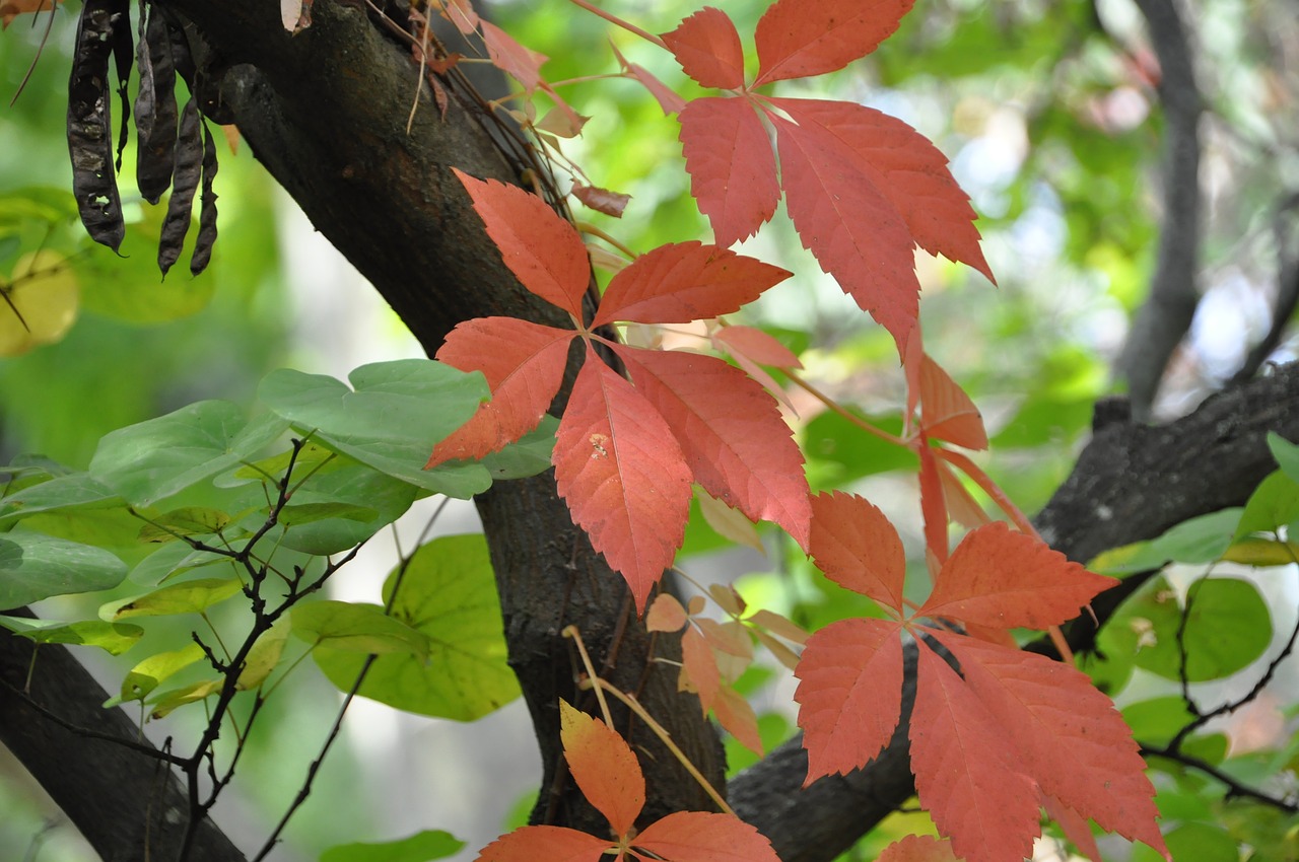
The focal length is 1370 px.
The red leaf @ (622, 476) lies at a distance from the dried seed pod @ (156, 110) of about 0.257 meters.
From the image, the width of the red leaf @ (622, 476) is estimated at 0.045 meters.
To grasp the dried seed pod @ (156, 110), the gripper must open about 0.016 meters.
